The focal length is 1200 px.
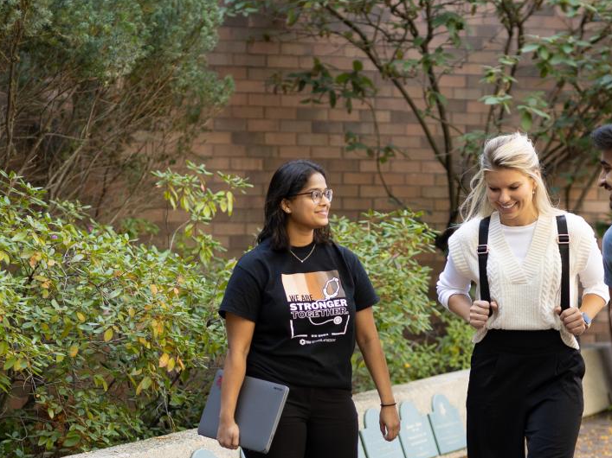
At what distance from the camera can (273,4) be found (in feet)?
27.2

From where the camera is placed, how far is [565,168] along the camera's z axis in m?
8.76

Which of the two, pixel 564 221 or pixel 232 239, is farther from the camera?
pixel 232 239

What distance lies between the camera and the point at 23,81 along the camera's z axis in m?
6.14

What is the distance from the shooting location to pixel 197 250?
580 cm

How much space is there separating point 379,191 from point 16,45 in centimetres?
369

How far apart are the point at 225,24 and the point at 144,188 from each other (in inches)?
69.0

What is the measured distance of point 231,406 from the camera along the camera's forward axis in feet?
12.1

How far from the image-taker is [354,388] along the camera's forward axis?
6411mm

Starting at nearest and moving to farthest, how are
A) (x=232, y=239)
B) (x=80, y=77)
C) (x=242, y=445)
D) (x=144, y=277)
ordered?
(x=242, y=445) < (x=144, y=277) < (x=80, y=77) < (x=232, y=239)

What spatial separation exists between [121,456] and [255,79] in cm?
451

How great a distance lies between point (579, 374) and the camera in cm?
390

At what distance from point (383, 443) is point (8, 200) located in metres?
2.29

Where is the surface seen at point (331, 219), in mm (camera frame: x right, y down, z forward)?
(155, -61, 7339)

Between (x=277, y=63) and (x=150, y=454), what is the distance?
448 cm

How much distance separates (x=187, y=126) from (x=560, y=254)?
13.3 ft

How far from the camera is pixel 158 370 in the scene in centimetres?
507

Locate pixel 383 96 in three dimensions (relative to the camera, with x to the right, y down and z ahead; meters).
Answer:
(0.58, -0.99, 8.85)

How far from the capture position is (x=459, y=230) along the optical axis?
411 centimetres

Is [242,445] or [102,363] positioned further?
[102,363]

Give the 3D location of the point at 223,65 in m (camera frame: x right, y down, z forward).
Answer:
(-0.58, -1.17, 8.59)

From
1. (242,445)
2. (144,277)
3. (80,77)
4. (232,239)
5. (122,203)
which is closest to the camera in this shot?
(242,445)

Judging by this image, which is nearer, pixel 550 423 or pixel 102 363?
pixel 550 423
